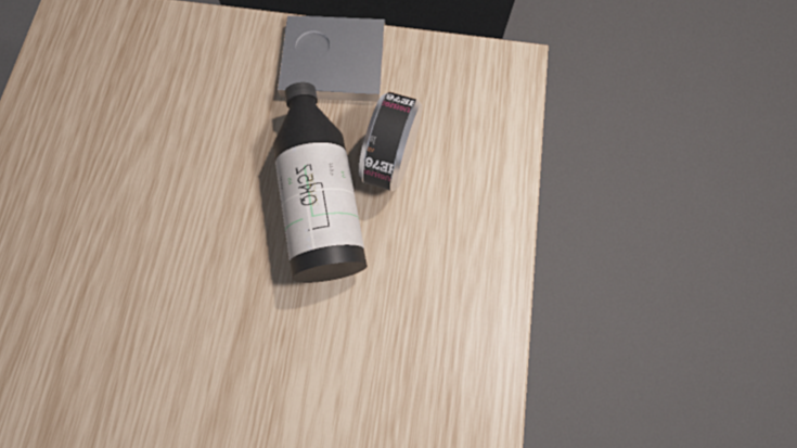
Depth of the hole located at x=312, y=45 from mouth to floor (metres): 0.003 m
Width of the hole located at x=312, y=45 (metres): 0.035 m
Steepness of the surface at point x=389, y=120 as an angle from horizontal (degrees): 2°
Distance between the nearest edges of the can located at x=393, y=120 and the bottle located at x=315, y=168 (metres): 0.008 m
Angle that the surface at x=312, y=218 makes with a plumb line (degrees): 82°
